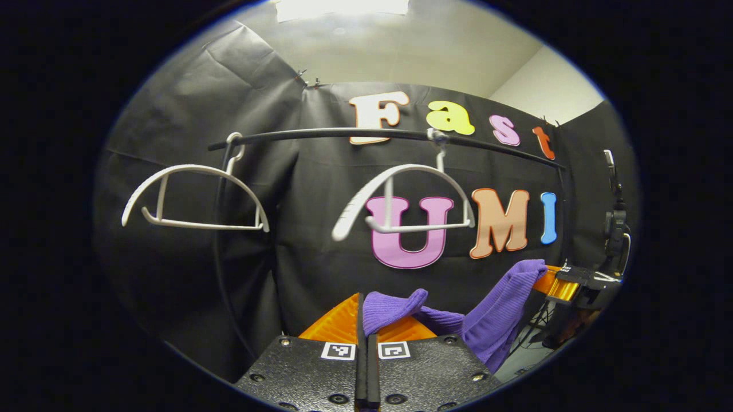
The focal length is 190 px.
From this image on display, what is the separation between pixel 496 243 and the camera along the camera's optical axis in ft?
1.752

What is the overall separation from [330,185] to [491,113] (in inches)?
35.29

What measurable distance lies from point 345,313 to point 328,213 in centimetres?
54.0

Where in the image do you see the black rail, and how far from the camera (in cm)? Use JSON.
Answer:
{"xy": [366, 133], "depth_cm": 26.0}

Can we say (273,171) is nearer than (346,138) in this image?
Yes

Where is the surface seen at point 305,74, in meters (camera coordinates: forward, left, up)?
(0.759, 0.356, 0.902)

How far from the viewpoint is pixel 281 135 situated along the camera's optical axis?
0.248 metres

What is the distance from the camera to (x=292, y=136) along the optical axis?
0.823ft

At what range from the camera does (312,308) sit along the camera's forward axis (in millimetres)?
578

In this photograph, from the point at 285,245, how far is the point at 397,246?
1.302 feet

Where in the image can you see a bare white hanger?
[401, 197]

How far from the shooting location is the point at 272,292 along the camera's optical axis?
1.805 ft

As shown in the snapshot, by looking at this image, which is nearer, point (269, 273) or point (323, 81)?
point (269, 273)

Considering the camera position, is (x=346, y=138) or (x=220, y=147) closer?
(x=220, y=147)

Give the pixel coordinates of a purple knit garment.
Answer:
[492,320]

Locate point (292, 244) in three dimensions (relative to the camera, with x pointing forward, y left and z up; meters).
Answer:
(0.610, 0.263, -0.147)

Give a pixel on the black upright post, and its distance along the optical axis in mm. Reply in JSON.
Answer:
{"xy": [217, 241], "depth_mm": 246}

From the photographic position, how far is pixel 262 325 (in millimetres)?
443

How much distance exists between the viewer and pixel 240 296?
0.393 meters

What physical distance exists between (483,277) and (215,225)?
81.3 centimetres

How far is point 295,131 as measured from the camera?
0.249m
